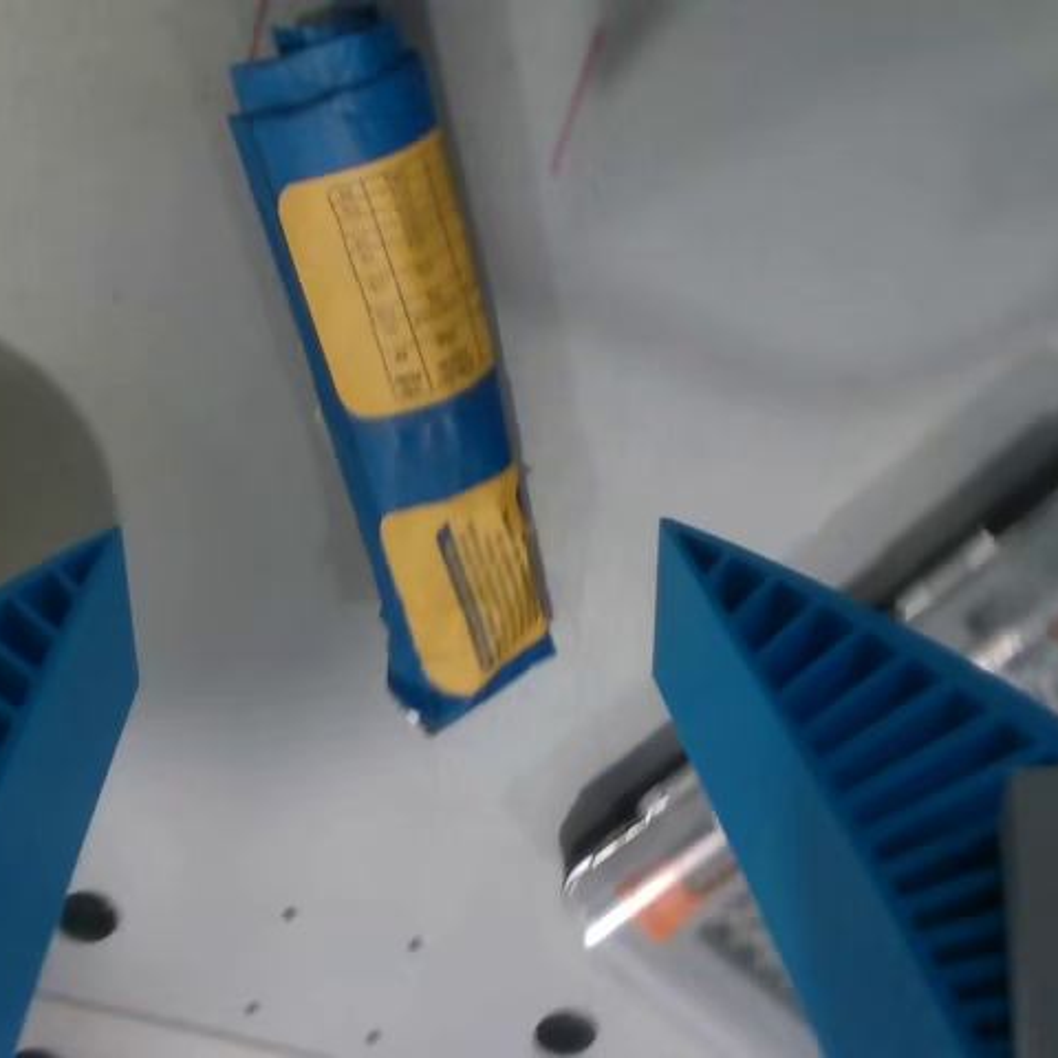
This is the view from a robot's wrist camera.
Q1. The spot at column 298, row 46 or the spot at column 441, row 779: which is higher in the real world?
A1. spot at column 298, row 46

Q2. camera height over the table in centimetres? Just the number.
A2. 28.1

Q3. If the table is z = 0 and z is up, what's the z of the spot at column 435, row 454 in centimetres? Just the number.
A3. 2.9

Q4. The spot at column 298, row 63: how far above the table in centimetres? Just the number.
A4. 2.6

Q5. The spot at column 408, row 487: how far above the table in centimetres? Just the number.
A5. 2.9

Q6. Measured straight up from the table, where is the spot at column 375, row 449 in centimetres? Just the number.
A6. 2.7

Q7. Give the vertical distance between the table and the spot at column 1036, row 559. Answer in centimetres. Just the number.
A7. 1.6

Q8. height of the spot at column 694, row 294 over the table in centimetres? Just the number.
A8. 0.0

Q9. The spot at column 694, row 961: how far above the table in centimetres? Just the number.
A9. 1.8

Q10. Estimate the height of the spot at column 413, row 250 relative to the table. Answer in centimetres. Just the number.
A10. 3.0

